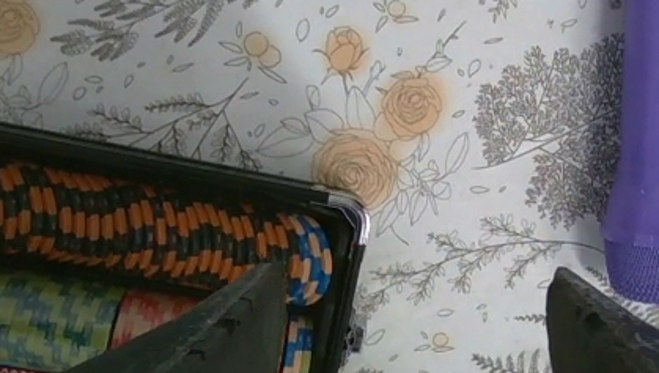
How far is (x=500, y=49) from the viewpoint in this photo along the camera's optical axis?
305 millimetres

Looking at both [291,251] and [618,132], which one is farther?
[618,132]

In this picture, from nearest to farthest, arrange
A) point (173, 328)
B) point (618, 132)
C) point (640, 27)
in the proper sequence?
point (173, 328), point (640, 27), point (618, 132)

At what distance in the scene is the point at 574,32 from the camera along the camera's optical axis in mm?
303

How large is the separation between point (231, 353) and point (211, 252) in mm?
176

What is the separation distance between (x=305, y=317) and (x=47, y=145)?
123 mm

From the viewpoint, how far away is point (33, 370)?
1.038 ft

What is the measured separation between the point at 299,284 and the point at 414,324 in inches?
2.93

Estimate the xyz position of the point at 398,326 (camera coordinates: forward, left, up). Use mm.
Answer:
(328, -34, -68)

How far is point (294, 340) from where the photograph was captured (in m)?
0.285

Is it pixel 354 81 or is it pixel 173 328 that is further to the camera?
pixel 354 81

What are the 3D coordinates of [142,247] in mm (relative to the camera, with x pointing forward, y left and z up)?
(281, 73, -24)

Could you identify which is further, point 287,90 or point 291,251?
point 287,90

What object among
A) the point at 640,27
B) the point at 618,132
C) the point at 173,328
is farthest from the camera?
the point at 618,132

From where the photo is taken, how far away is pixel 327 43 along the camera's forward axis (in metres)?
0.305

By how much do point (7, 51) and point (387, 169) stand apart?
0.170 meters

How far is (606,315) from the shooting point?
10.3 cm

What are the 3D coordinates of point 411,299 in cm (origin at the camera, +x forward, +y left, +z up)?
(32.5, -4.0, -5.5)

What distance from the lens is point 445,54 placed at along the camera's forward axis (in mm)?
305

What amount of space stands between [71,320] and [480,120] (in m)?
0.192

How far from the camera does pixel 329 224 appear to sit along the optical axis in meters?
0.284

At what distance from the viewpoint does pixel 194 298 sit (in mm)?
296
